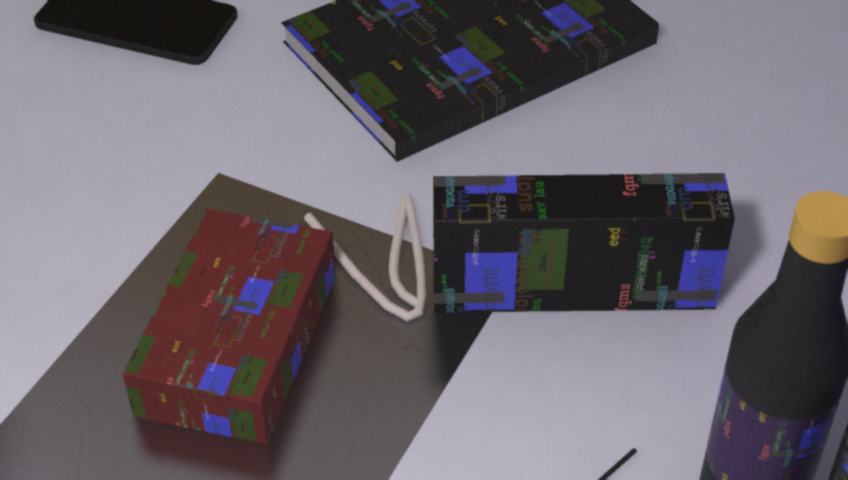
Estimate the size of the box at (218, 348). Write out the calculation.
Real span ≈ 14.5 cm
Opposite edges: (187, 427), (271, 220)
Span in pixels = √((271 - 187)² + (427 - 220)²) = 223 px
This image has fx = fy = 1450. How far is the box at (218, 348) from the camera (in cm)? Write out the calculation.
Depth = focal length × real span / span in pixels = 1450 × 14.5 / 223 = 94.3 cm
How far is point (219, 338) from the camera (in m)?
0.857
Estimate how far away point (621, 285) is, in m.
0.906
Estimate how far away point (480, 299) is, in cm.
91.4
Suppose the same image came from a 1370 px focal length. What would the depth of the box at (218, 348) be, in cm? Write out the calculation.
Depth = focal length × real span / span in pixels = 1370 × 14.5 / 223 = 89.1 cm
